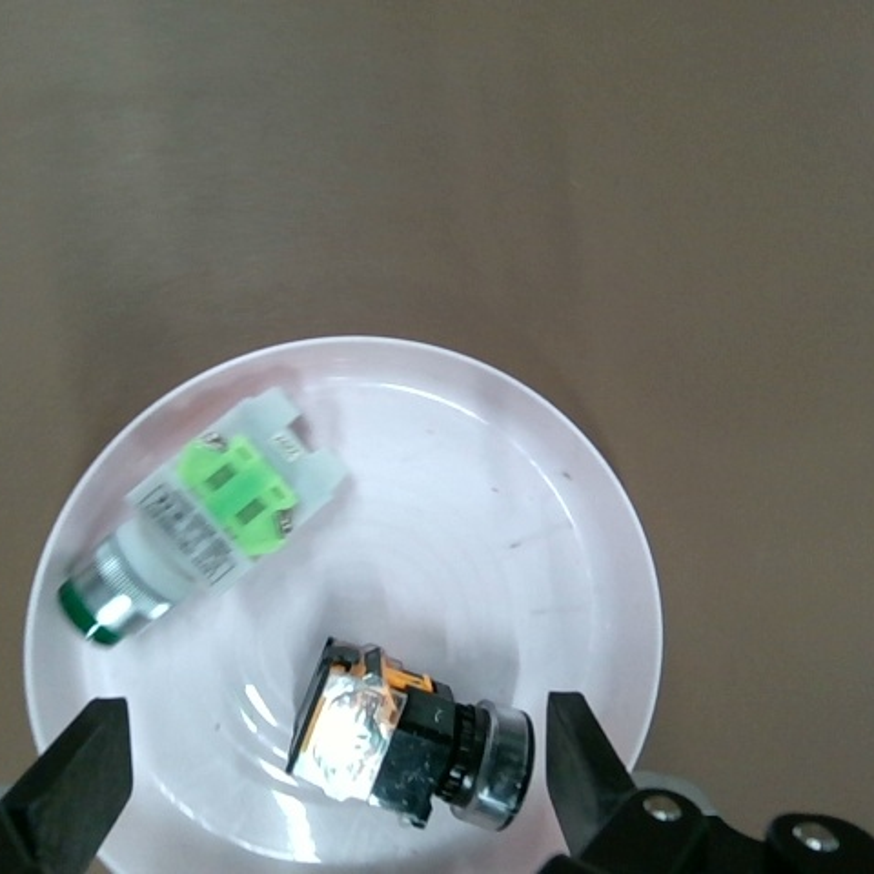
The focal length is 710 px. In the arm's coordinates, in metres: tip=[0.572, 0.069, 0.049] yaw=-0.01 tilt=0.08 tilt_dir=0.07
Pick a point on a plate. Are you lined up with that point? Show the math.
Plate: pixel (479, 547)
Where the gripper would land: (339, 649)
Error right in the image: about 0.045 m
Error up in the image: about 0.024 m
Image right, in the arm's axes = (cos(yaw), sin(yaw)) = (cos(-0.01), sin(-0.01)) = (1.000, -0.010)
Image up, in the arm's axes = (-sin(yaw), cos(yaw)) = (0.010, 1.000)
Move = error right * image right + error up * image up = 0.045 * (1.000, -0.010) + 0.024 * (0.010, 1.000) = (0.045, 0.024) m
Target = tip + move = (0.572, 0.069) + (0.045, 0.024) = (0.617, 0.093) m
Length of the move = sqrt(0.045^2 + 0.024^2) = 0.051 m
Lined up (within 0.02 m)? 0.051 >= 0.02, so no
